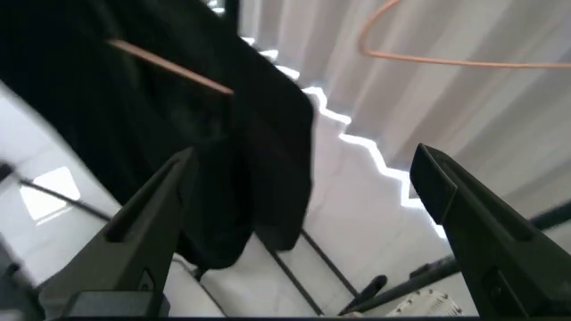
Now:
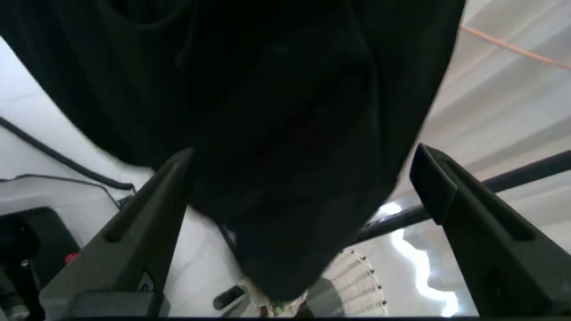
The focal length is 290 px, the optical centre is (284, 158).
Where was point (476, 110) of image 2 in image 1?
[544, 105]
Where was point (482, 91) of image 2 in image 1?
[544, 84]
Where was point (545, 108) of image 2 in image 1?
out of view
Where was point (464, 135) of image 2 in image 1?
[537, 135]
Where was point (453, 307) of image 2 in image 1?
out of view
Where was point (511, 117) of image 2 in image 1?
out of view
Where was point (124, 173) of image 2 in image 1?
hidden
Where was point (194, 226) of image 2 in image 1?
[266, 279]
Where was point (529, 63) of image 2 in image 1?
out of view
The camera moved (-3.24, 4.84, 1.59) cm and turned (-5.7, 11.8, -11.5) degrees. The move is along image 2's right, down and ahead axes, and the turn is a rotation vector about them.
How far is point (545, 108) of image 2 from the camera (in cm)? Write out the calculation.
Match in image 1: out of view, so can't triangulate
Depth ≈ 74.7 cm
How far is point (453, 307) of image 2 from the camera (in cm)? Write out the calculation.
Match in image 1: out of view, so can't triangulate
Depth ≈ 127.3 cm
